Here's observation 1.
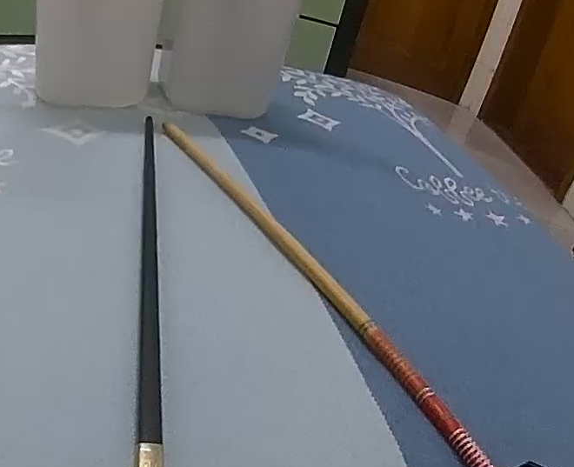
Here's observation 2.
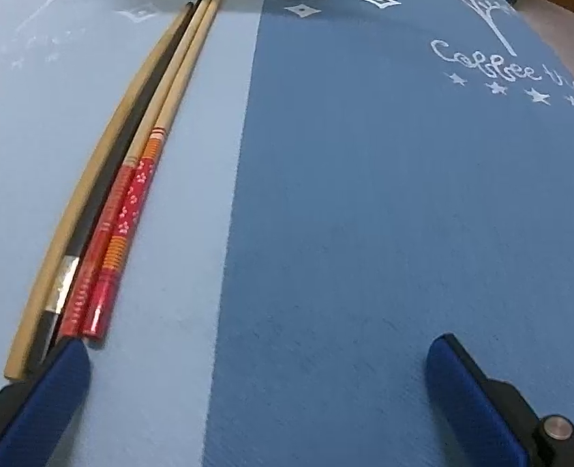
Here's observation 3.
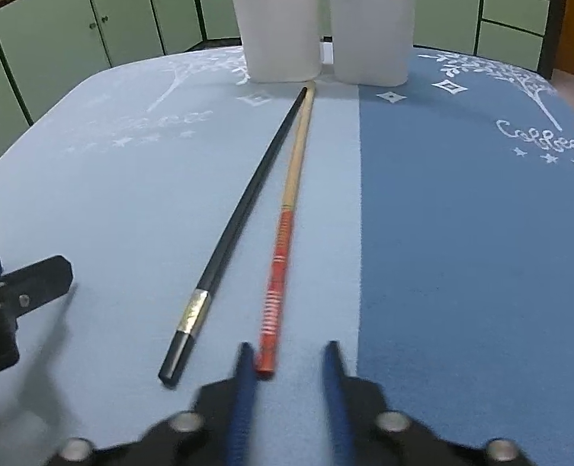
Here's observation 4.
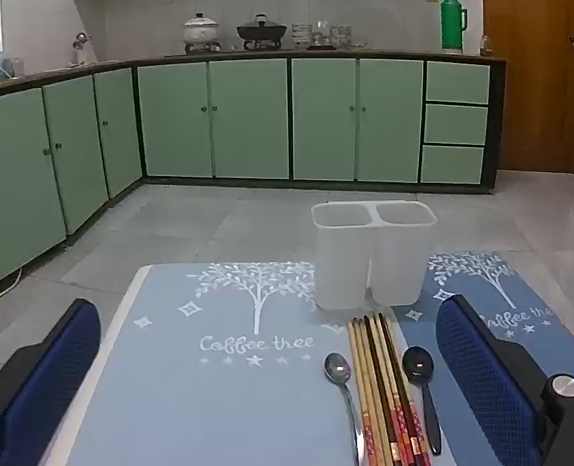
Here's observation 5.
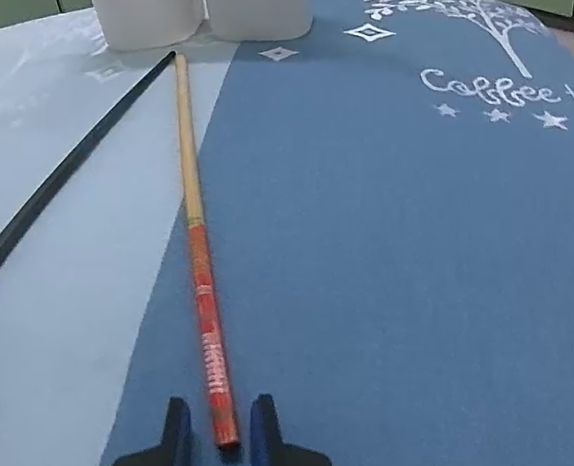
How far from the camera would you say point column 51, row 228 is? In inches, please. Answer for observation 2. about 5.2 inches
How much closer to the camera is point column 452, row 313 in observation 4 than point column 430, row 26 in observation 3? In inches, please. 59.8 inches
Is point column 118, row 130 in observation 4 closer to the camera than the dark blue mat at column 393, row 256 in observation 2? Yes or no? no
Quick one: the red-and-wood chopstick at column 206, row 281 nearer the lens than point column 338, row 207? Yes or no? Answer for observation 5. yes
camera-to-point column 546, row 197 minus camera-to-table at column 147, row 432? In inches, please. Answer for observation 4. about 71.9 inches
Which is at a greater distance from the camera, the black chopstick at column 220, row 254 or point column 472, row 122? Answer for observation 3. point column 472, row 122
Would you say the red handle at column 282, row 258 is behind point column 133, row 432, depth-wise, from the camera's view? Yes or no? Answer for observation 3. yes
